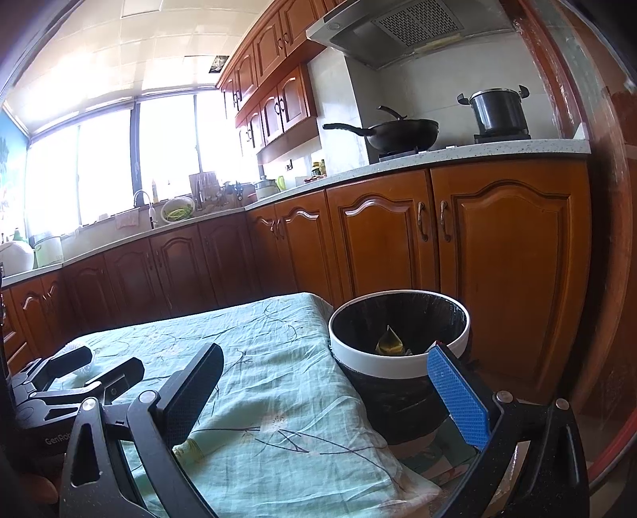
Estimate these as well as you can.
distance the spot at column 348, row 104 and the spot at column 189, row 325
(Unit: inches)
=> Estimated: 48.2 inches.
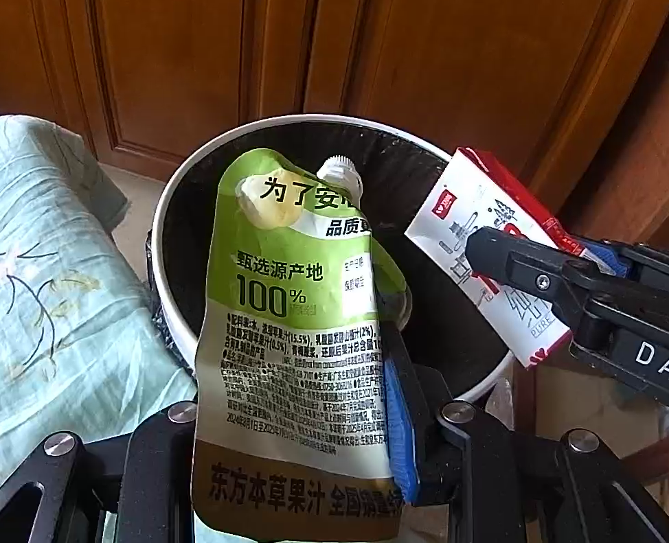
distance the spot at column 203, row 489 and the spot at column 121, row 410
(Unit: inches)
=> Estimated: 4.8 inches.
